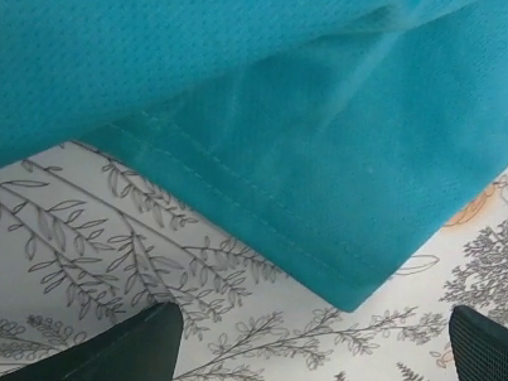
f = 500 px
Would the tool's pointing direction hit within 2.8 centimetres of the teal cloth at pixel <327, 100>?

No.

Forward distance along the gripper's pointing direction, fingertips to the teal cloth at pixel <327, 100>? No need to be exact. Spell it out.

Three centimetres.

